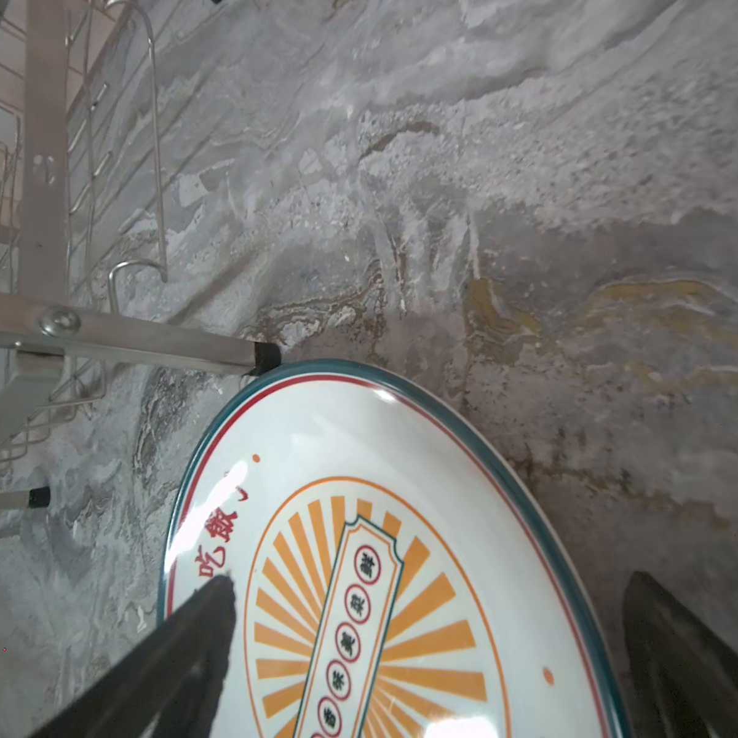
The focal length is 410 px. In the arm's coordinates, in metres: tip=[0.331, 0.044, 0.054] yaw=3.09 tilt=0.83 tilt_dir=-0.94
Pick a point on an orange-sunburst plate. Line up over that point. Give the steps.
Orange-sunburst plate: at (376, 575)
Where the gripper would land: (481, 561)
Error right in the image: about -0.044 m
Error up in the image: about -0.013 m
Image right, in the arm's axes = (cos(yaw), sin(yaw)) = (cos(3.09), sin(3.09)) = (-0.999, 0.052)
Image up, in the arm's axes = (-sin(yaw), cos(yaw)) = (-0.052, -0.999)
Move = error right * image right + error up * image up = -0.044 * (-0.999, 0.052) + (-0.013) * (-0.052, -0.999) = (0.045, 0.011) m
Target = tip + move = (0.331, 0.044) + (0.045, 0.011) = (0.376, 0.055) m
Length of the move = sqrt(0.045^2 + 0.011^2) = 0.046 m
Lined up already (within 0.02 m)? 0.046 >= 0.02, so no
